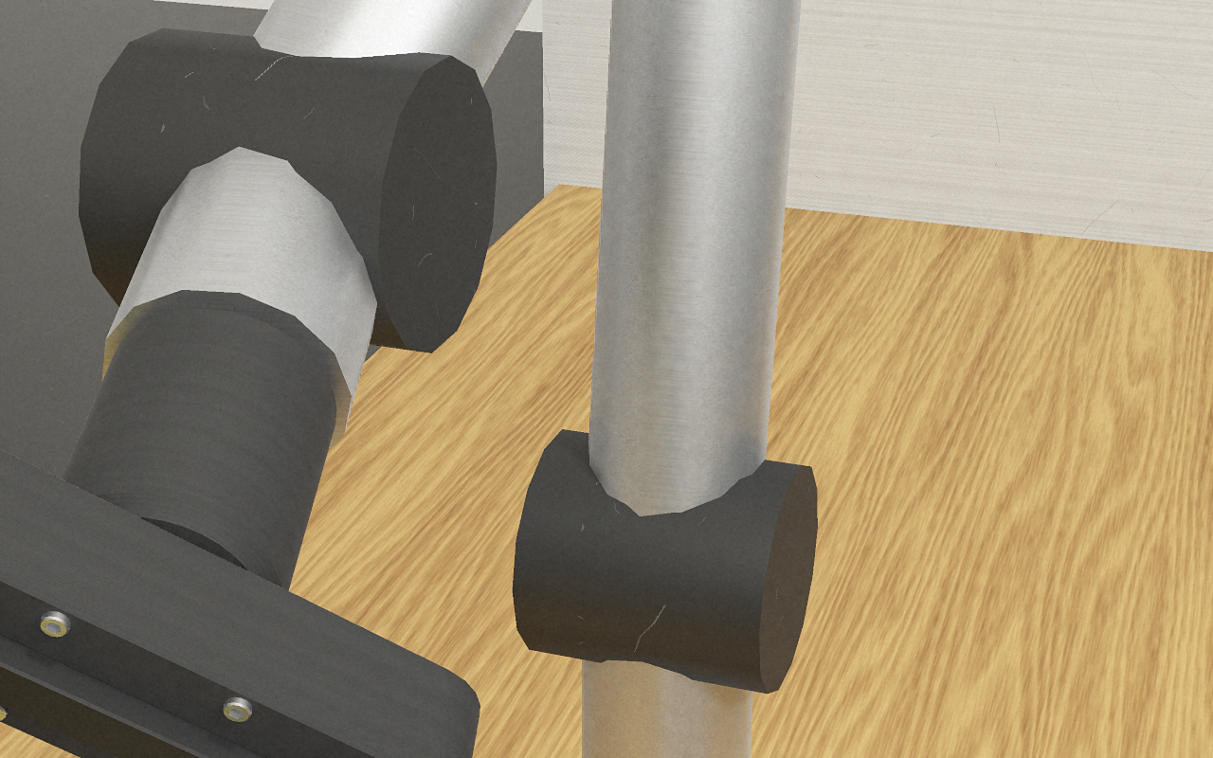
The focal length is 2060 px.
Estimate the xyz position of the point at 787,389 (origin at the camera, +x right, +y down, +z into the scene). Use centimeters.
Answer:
(10.3, 0.6, 117.1)

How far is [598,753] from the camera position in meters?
0.610

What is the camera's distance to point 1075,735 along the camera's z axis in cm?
84.9

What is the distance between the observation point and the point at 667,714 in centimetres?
59.2

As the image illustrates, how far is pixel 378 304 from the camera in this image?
0.439m

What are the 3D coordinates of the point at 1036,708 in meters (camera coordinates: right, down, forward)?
(0.181, 0.138, 0.867)

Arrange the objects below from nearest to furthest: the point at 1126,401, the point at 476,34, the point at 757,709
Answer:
the point at 476,34 → the point at 757,709 → the point at 1126,401

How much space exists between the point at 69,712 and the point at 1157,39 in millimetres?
1127

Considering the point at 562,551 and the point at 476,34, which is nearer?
the point at 476,34

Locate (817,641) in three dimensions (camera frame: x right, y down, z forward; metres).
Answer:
(0.094, 0.117, 0.916)

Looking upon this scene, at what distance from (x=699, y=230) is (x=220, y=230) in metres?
0.167

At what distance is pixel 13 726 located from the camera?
1.183ft

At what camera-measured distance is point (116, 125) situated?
449 mm

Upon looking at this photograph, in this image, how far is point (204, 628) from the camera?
1.156ft

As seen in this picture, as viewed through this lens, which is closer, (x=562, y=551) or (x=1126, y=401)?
(x=562, y=551)

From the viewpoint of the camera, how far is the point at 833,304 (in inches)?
50.91

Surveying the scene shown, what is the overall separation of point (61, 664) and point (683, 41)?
10.17 inches

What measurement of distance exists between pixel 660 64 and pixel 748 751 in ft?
0.696

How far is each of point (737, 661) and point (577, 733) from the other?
0.291 meters

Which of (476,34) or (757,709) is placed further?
(757,709)

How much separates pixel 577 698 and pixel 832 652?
11.8 centimetres

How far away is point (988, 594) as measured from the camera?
3.137 feet

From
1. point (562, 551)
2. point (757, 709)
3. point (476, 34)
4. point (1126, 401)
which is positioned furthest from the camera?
point (1126, 401)
